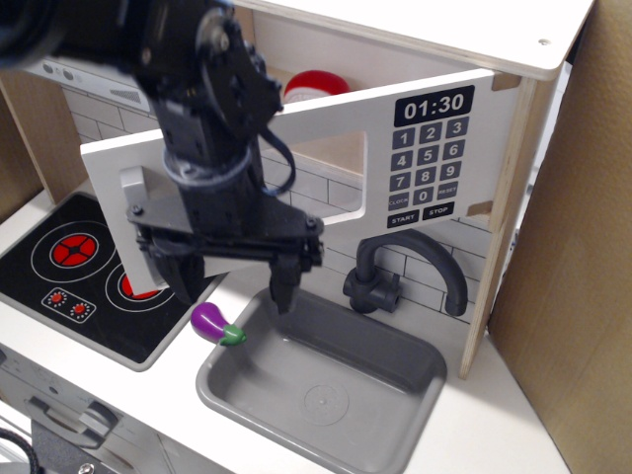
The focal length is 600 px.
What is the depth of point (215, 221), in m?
0.294
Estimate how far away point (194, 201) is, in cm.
28.5
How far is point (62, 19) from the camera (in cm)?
14.6
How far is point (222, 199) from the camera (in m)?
0.280
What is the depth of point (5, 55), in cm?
15.1
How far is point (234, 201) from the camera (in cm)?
28.1
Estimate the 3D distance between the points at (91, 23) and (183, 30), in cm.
3.3
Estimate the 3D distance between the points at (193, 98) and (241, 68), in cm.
2.5
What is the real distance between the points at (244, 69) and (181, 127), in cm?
3.8
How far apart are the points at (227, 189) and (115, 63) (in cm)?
9.8
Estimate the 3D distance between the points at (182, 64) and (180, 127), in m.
0.051
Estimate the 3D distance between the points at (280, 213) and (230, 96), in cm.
8.6
